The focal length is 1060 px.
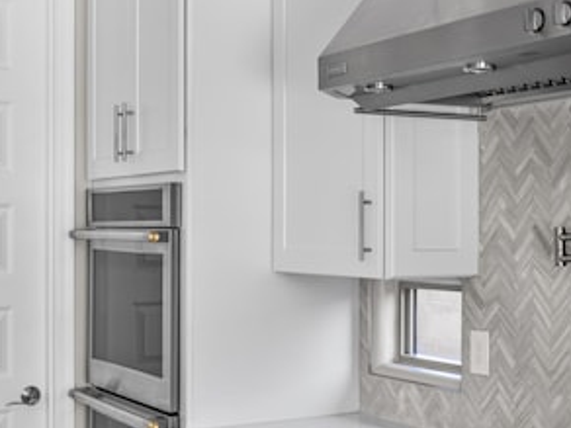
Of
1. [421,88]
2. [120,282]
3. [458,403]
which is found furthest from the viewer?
[120,282]

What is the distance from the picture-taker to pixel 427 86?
7.60ft

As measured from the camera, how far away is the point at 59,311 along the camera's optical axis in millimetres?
3722

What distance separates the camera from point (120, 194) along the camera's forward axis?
3.46m

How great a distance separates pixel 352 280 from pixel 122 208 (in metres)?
0.78

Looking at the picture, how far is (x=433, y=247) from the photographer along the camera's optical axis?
2.68 metres

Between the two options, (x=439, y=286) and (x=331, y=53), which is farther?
(x=439, y=286)

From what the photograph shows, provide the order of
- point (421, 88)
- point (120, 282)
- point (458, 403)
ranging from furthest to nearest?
point (120, 282)
point (458, 403)
point (421, 88)

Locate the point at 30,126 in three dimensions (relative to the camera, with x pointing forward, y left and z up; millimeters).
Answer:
(3724, 852, 294)

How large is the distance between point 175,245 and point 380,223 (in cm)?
66

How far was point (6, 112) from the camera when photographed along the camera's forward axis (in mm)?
3701

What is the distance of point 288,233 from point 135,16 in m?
0.87

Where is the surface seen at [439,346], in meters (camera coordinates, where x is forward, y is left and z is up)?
(3.07, -0.45, -0.39)

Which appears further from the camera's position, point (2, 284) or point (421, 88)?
point (2, 284)

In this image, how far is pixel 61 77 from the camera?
148 inches

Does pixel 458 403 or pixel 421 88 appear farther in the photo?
pixel 458 403

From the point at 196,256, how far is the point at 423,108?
31.1 inches

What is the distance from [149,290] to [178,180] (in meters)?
0.36

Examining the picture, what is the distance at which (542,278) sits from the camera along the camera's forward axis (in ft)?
8.36

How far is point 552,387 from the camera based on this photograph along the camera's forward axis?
8.25ft

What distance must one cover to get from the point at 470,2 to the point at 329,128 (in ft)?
2.79

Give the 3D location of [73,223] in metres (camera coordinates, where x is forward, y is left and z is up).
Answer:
(3.75, 0.72, -0.04)

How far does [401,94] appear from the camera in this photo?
2380 mm
